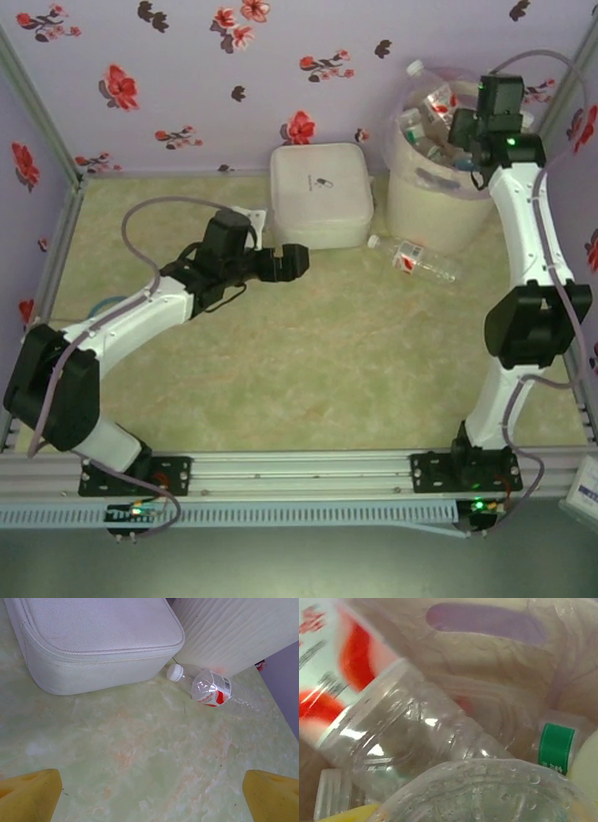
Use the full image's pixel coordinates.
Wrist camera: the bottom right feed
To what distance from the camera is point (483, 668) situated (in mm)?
257

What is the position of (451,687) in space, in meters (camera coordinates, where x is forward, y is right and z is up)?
(0.261, 0.002, 0.019)

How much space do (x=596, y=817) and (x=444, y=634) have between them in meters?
0.187

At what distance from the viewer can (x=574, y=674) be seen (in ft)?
0.675

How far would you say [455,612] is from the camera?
0.221 m

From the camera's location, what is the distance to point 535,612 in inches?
7.74

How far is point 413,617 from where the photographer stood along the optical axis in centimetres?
22.3

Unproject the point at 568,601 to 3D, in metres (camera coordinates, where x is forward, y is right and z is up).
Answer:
(0.177, 0.070, 0.063)

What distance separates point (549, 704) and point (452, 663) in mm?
84

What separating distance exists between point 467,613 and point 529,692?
8.0cm

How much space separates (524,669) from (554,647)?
0.122 ft

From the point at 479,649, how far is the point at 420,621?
0.051 metres

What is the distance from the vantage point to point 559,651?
20.4 centimetres

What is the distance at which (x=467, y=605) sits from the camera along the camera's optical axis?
0.702 ft

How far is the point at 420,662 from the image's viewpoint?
25.7cm

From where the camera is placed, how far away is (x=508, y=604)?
0.202 m

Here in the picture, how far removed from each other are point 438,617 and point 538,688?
0.093m

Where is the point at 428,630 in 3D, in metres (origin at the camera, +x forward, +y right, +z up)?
(0.235, -0.015, 0.059)
